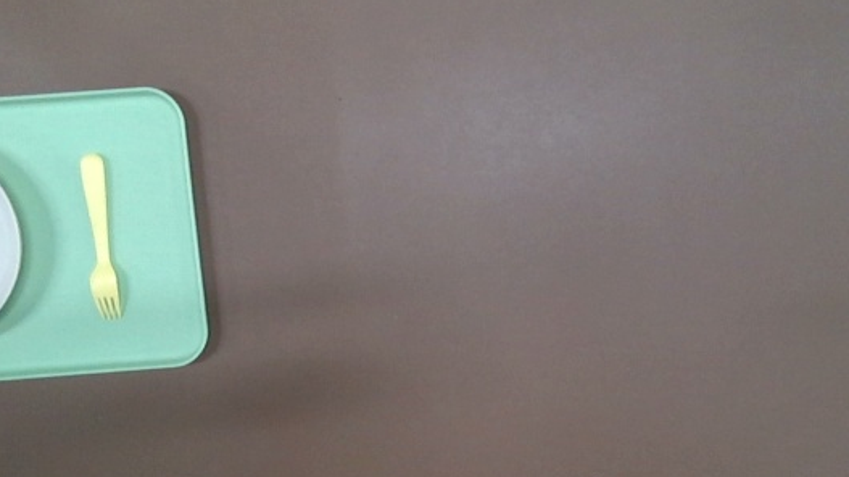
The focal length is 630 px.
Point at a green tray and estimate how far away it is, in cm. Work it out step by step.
Position in the image: (31, 139)
Edge pixels: (40, 95), (59, 374)
Size in pixels = √((59 - 40)² + (374 - 95)²) = 280 px
Actual size ≈ 26.8 cm
Depth = focal length × actual size / size in pixels = 630 × 26.8 / 280 = 60.3 cm
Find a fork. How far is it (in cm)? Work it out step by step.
Position in the image: (92, 166)
Edge pixels: (88, 155), (108, 318)
Size in pixels = √((108 - 88)² + (318 - 155)²) = 164 px
Actual size ≈ 15.6 cm
Depth = focal length × actual size / size in pixels = 630 × 15.6 / 164 = 59.9 cm
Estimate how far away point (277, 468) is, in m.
0.628
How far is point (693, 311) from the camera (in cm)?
62.3
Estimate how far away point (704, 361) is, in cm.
62.8
